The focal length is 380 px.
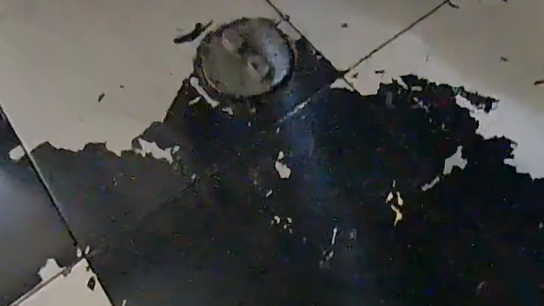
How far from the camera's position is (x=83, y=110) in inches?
20.81

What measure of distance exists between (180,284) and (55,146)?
0.252 m

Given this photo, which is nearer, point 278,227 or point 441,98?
point 278,227

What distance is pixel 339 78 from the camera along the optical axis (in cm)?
54.1

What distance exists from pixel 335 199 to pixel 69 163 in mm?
352

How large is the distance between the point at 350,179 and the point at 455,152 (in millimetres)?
147

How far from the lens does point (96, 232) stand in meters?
0.467

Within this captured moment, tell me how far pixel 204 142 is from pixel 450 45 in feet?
1.279

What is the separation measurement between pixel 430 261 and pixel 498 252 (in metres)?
0.082

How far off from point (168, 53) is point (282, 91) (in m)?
0.180

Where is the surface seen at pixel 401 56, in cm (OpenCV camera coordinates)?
(19.0, -14.2, 55.3)

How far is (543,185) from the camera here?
18.86 inches

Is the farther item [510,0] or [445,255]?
[510,0]

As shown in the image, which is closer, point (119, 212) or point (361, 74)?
point (119, 212)

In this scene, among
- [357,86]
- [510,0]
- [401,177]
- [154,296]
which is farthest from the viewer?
[510,0]

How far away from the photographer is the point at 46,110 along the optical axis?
51.9 cm

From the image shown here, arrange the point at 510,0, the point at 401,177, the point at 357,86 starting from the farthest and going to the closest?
the point at 510,0, the point at 357,86, the point at 401,177

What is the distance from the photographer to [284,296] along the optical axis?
17.04 inches

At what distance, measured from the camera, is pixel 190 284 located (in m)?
0.444

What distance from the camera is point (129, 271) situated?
45.0 centimetres

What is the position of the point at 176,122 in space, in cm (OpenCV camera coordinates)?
(-13.2, -4.2, 52.2)

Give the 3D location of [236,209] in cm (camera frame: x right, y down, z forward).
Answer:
(-4.5, 7.1, 47.3)

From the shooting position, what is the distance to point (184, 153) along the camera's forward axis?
1.660 ft
